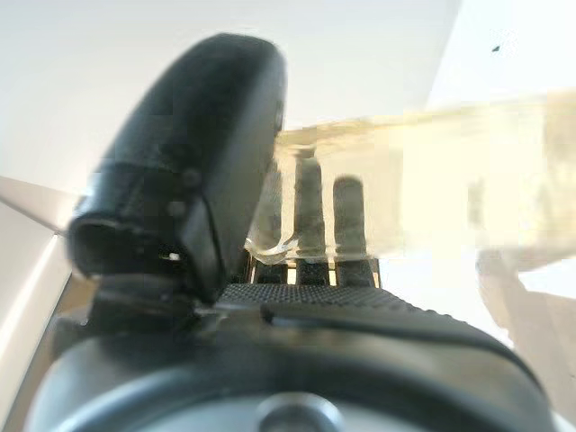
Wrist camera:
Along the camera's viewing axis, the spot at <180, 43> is 27 centimetres out.
